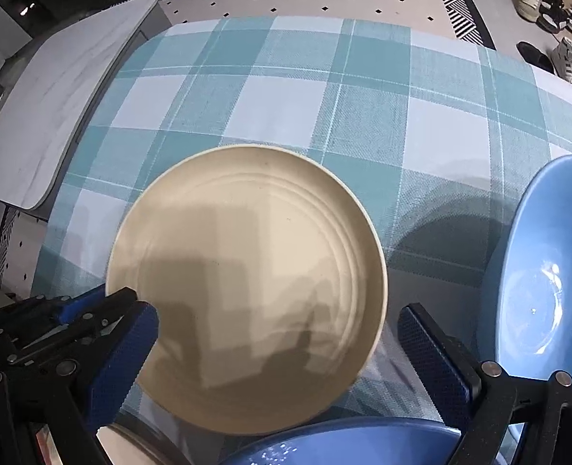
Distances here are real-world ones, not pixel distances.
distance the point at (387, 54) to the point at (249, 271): 233 mm
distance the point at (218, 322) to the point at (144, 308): 114 mm
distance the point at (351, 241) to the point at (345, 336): 60 mm
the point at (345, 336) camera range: 177 mm
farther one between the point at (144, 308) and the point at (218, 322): the point at (218, 322)
